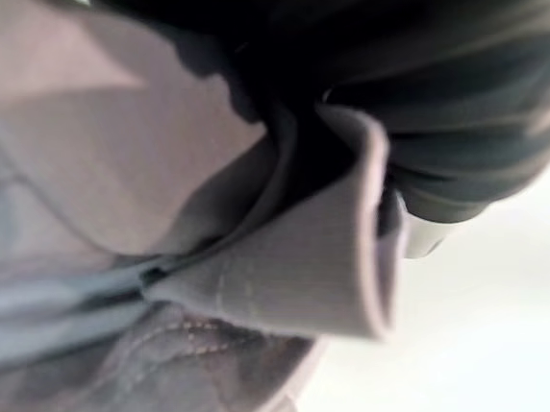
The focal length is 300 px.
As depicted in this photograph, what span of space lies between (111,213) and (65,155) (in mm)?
17

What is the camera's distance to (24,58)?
0.242 feet

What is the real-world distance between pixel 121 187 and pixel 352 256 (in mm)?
61

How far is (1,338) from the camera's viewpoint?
85mm

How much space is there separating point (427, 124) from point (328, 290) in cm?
4.2

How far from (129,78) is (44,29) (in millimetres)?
21

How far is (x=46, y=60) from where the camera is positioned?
7.6cm

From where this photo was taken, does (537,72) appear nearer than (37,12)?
Yes

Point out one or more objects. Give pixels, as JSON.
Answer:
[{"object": "grey cloth", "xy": [283, 261]}]

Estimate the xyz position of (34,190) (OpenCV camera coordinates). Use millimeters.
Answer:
(-58, -4, 75)

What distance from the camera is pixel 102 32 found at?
80mm

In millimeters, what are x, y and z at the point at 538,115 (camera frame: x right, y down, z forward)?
(53, -18, 60)

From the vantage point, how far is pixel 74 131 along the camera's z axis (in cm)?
7.7

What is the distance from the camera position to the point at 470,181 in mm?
75

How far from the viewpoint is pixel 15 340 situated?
0.283 feet

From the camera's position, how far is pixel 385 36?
59 millimetres
